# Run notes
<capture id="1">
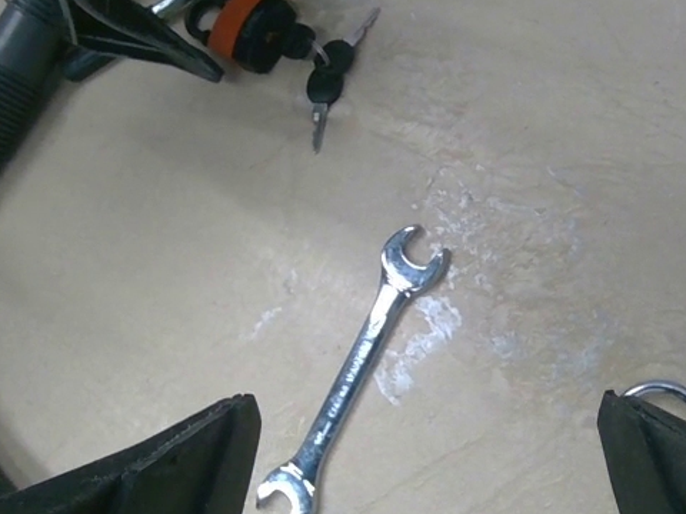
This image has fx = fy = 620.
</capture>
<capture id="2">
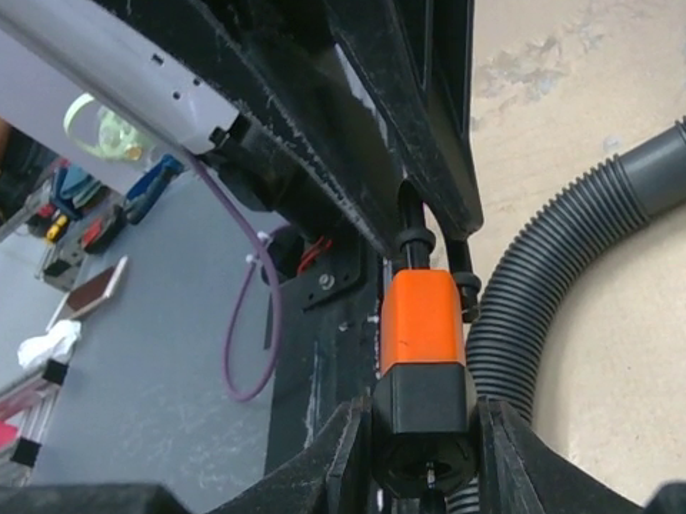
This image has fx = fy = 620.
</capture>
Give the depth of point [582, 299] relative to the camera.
around 37.3 centimeters

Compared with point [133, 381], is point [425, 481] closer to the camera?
yes

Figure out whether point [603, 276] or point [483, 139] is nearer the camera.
point [603, 276]

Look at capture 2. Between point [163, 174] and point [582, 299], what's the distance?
around 74.8 centimeters

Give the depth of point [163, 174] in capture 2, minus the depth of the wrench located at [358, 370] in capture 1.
65.3 centimeters

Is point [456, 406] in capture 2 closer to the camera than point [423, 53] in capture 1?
yes

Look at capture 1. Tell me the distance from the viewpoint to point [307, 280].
around 35.7 centimeters

